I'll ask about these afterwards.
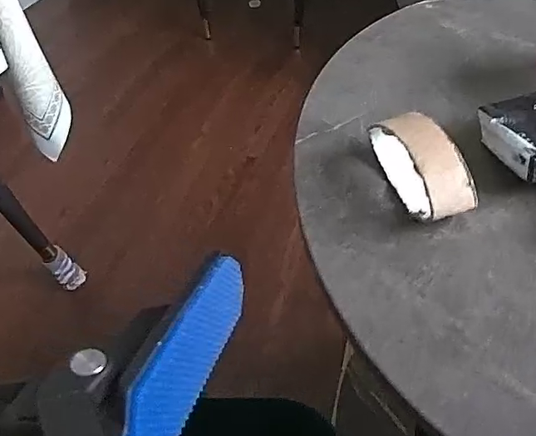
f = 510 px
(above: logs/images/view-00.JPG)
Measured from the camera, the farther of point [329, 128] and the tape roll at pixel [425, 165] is point [329, 128].
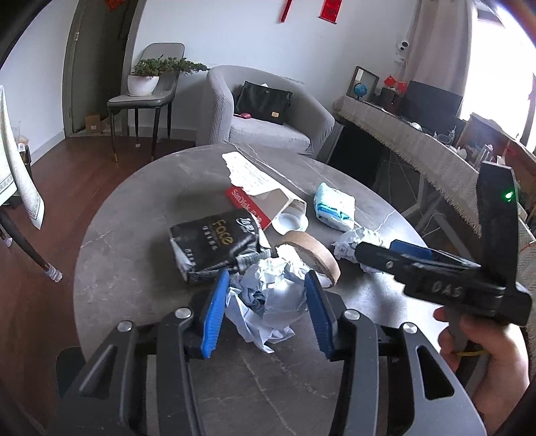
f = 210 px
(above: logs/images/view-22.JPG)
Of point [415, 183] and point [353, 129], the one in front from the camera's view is point [415, 183].
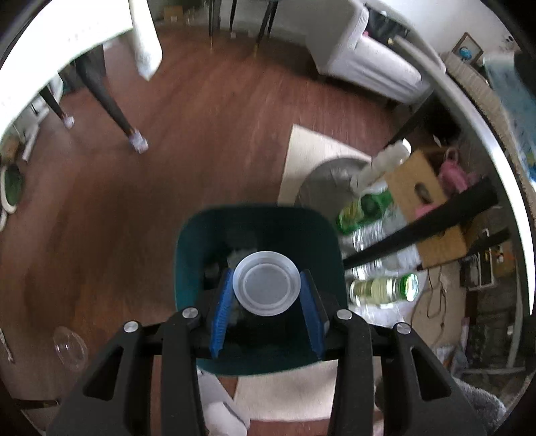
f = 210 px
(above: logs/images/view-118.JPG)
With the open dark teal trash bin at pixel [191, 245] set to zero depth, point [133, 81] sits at 397 millimetres.
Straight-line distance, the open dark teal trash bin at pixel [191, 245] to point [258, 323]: 270 millimetres.
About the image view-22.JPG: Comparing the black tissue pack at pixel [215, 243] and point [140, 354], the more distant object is the black tissue pack at pixel [215, 243].
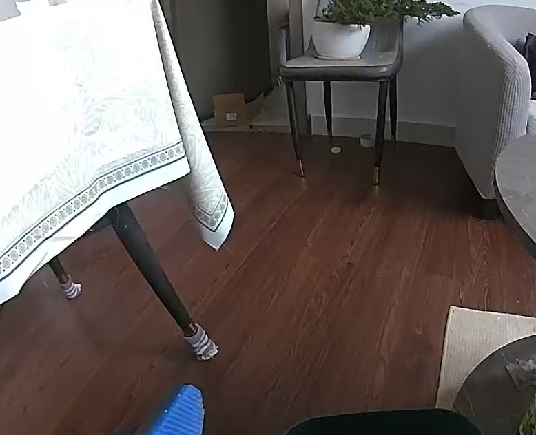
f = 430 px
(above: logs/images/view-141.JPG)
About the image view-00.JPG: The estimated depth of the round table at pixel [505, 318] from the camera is 172 millimetres.
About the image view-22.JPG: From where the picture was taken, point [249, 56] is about 1117 millimetres away.
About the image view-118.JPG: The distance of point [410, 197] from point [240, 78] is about 917 millimetres.
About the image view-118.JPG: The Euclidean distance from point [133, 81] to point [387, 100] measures 1523 millimetres.
